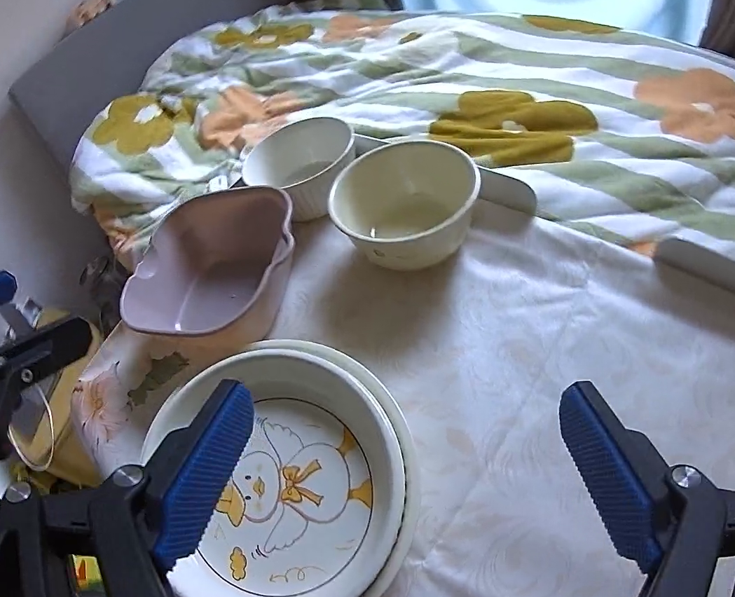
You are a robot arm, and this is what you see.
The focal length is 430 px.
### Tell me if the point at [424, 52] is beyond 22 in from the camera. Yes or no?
Yes

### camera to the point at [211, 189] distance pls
The camera is 0.773 m from the point at [211, 189].

